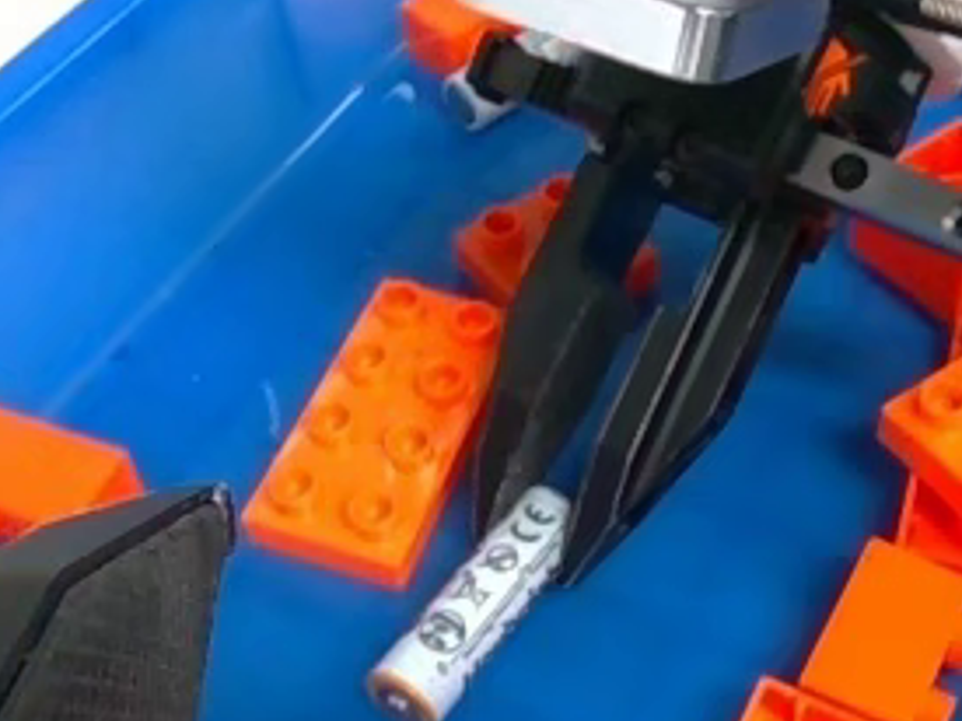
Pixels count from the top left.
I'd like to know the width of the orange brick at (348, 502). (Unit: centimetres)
2.9 centimetres
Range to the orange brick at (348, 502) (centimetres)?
23.1 centimetres
